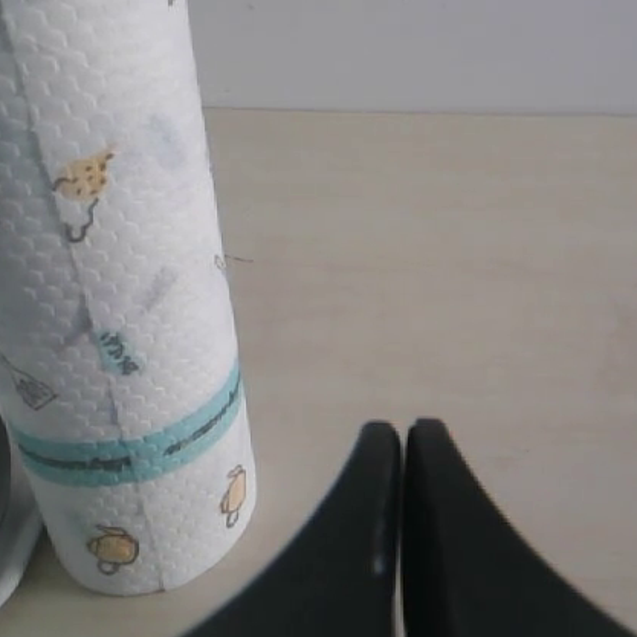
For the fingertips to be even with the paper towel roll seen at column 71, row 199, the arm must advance 9.5 centimetres.
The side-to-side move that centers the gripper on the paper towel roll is 8.8 centimetres to the left.
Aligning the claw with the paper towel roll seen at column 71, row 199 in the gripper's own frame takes 8.8 centimetres to the left and 2.0 centimetres up.
